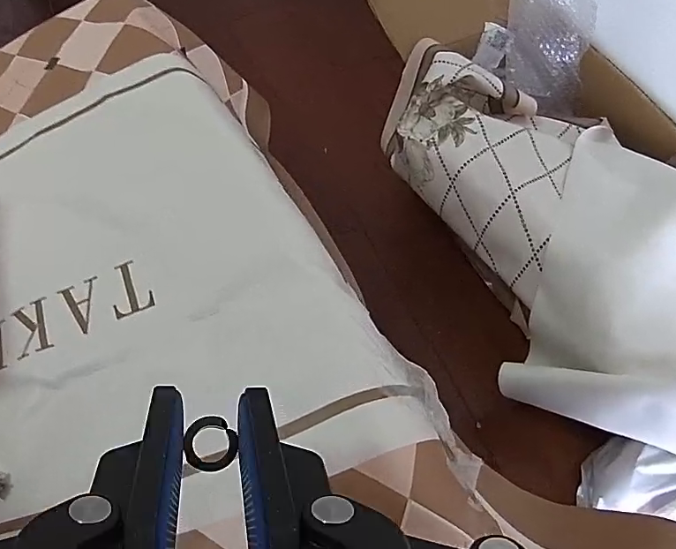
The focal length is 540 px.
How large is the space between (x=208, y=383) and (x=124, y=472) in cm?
12.3

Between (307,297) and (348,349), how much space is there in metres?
0.028

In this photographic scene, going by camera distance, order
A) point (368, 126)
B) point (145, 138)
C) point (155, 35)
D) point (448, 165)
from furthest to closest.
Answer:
point (368, 126) → point (448, 165) → point (155, 35) → point (145, 138)

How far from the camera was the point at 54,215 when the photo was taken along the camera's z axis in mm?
254

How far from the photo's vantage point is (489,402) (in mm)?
613

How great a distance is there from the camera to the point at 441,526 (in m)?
0.169

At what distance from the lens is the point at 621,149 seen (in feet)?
1.878

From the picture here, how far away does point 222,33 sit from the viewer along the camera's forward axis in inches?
40.99

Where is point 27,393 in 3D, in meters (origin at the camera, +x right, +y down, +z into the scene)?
(-0.133, 0.053, 0.205)

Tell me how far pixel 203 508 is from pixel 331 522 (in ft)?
0.411

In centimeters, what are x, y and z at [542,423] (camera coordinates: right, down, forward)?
(24.4, 16.8, 58.8)

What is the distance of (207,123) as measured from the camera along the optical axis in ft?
0.903

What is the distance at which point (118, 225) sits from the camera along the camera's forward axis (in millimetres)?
246

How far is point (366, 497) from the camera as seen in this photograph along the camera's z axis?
0.175 m

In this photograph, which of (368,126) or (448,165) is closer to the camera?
(448,165)

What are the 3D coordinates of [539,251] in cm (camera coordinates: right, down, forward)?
(19.4, -2.0, 49.6)

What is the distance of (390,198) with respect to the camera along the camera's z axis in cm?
77.9

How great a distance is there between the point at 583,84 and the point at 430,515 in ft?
2.125

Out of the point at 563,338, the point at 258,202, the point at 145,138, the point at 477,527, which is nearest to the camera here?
the point at 477,527

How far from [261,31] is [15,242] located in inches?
35.92

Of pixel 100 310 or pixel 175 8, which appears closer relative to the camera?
pixel 100 310

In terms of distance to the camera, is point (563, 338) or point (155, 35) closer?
point (155, 35)

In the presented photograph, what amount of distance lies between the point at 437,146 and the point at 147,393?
44.0 cm
